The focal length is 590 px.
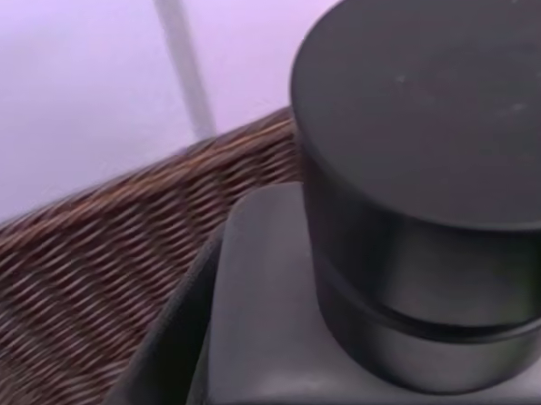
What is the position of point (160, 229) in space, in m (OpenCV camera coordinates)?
(-0.056, 0.015, 0.318)

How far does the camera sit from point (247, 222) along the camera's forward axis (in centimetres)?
9.4

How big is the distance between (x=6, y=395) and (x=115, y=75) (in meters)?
0.180

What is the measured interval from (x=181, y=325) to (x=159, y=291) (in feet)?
0.808

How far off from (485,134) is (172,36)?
0.761ft

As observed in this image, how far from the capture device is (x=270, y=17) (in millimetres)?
281

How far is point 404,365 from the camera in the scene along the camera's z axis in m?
0.068

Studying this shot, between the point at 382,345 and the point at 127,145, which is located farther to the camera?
the point at 127,145

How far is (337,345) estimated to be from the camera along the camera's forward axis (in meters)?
0.077

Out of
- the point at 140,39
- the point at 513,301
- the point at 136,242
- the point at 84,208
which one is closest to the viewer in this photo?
the point at 513,301

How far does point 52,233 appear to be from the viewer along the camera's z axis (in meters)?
0.292

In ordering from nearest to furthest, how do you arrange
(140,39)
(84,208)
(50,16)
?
1. (50,16)
2. (140,39)
3. (84,208)

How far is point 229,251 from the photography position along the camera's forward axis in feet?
0.300

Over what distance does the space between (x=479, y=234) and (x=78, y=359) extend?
33.2cm

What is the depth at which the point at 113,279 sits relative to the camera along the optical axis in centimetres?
32.3

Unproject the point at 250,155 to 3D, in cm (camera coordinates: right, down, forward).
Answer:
(-0.9, -2.4, 31.6)

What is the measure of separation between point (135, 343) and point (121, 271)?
0.057 meters

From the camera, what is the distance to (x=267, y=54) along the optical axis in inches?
11.60

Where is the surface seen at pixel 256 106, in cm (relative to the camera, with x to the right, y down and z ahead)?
(-0.5, -4.9, 31.5)

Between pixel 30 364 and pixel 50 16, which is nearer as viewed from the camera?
pixel 50 16

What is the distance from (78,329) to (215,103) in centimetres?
14.4

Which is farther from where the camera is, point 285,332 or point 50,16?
point 50,16

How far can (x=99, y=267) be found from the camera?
315 millimetres
